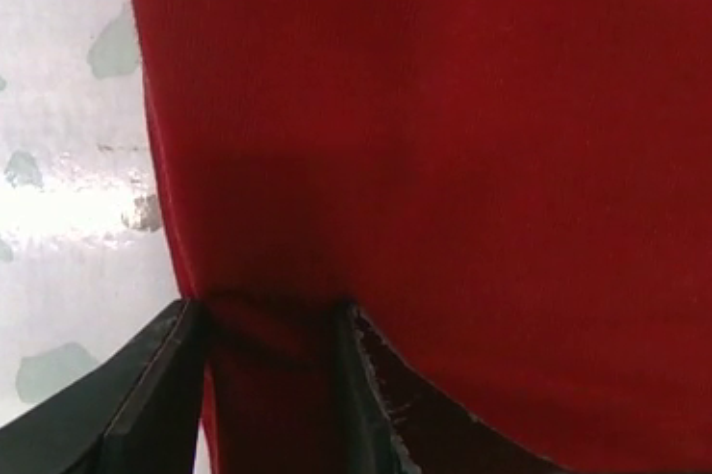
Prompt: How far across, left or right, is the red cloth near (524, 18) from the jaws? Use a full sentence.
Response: Measured left/right from the fingertips, the red cloth sits 1.9 in to the right.

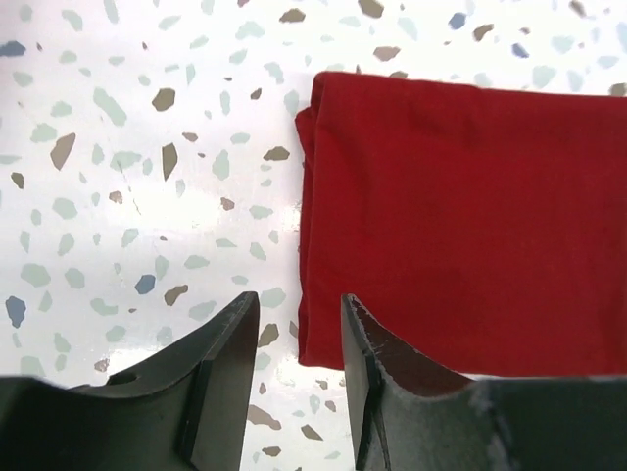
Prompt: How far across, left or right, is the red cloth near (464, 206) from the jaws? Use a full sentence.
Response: Measured left/right from the fingertips, the red cloth sits 4.3 in to the right.

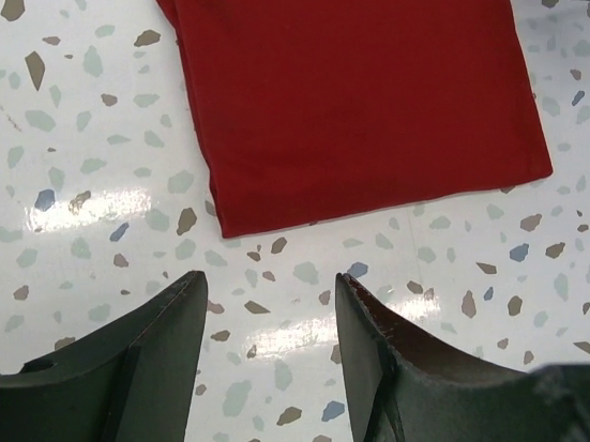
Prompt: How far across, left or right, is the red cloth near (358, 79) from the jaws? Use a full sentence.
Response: Measured left/right from the fingertips, the red cloth sits 2.1 in to the right.

